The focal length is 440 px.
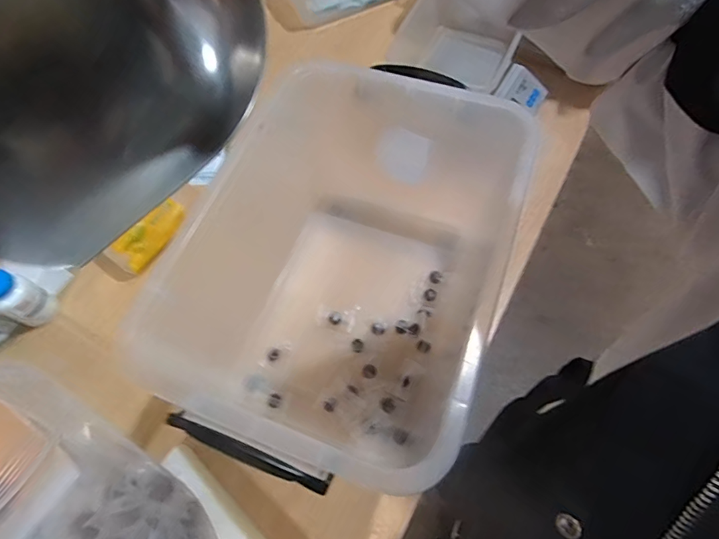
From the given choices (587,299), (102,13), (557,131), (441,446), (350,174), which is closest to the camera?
(102,13)

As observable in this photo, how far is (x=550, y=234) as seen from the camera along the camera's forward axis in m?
1.46

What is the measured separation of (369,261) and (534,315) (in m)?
0.88

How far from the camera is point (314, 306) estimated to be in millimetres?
663

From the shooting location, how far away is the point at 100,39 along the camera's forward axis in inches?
7.07

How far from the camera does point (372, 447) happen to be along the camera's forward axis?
55.8cm

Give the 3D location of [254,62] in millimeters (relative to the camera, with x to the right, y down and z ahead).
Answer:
(-51, -100, 210)

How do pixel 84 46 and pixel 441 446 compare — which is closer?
pixel 84 46

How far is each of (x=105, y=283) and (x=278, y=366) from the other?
0.34 metres

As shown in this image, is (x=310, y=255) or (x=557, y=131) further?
(x=557, y=131)

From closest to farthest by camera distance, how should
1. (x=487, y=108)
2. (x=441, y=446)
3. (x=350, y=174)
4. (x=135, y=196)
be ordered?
(x=135, y=196)
(x=441, y=446)
(x=487, y=108)
(x=350, y=174)

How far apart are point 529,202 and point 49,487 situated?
796mm

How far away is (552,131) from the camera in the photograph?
32.39 inches

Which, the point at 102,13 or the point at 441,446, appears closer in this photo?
the point at 102,13

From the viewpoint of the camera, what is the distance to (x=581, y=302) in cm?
139.5

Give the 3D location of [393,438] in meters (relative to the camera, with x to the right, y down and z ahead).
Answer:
(0.043, 0.216, 0.560)

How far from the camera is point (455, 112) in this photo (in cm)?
54.7

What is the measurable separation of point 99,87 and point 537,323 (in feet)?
4.49

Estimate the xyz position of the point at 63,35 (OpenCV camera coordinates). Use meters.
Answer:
(-0.118, -0.093, 0.170)

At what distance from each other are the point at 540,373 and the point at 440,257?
0.80m

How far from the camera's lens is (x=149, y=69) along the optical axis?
0.20 m

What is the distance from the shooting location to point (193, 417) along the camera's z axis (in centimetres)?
37.1

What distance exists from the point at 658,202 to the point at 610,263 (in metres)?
1.30
